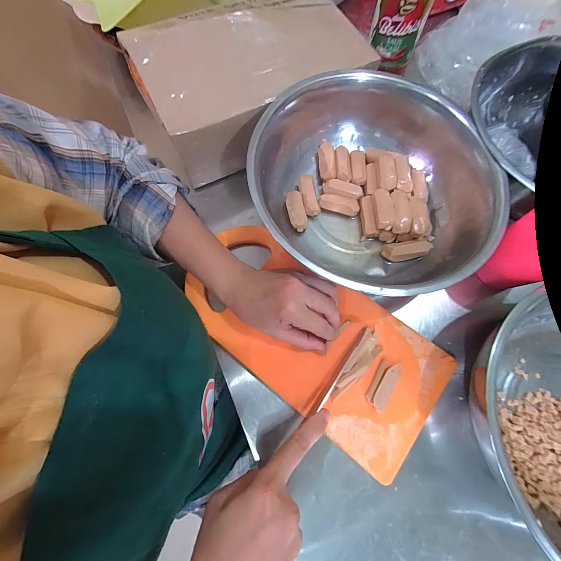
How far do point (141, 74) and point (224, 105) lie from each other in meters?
0.085

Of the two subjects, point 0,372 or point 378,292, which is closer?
point 0,372

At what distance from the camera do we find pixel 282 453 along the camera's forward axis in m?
0.199

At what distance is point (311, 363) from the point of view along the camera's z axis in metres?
0.283

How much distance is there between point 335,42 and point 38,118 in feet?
1.008

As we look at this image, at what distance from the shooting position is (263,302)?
0.795 feet

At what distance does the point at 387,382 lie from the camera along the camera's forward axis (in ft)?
0.877

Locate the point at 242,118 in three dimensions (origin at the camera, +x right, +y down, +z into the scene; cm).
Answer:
(-4.1, -17.5, 28.7)

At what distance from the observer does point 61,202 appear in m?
0.182

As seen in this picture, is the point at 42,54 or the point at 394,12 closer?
the point at 394,12

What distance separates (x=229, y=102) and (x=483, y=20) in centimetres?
44.7

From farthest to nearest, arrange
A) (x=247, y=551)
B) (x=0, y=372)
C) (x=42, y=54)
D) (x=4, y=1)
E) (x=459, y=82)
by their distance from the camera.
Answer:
(x=42, y=54)
(x=4, y=1)
(x=459, y=82)
(x=247, y=551)
(x=0, y=372)

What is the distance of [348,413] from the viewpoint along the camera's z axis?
0.265 m

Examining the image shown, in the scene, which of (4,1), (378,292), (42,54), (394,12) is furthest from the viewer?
(42,54)

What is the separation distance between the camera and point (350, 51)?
0.298 m

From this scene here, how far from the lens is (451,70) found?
39.6 cm

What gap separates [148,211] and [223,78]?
163 mm

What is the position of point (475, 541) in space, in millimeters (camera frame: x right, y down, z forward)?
(179, 240, 243)

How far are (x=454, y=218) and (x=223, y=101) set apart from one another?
0.293 metres

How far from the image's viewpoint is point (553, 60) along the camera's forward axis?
1.138 feet

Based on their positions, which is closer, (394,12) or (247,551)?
(247,551)

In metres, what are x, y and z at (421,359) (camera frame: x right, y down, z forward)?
(0.149, 0.084, 0.281)

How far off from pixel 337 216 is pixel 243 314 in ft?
0.574
